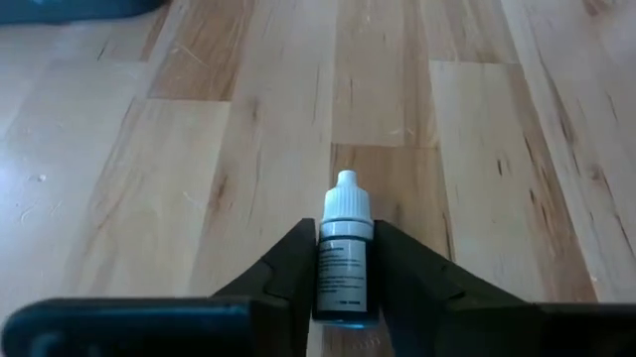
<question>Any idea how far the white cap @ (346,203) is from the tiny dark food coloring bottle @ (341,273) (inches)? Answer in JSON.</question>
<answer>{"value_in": 0.8}</answer>
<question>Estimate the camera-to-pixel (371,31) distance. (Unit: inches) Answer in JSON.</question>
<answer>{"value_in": 6.3}</answer>
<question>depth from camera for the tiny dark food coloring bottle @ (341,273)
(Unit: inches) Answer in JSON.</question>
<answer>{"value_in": 3.5}</answer>
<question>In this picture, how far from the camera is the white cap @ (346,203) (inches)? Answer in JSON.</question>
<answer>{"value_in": 3.9}</answer>
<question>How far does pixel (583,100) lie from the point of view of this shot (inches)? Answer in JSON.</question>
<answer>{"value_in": 5.5}</answer>
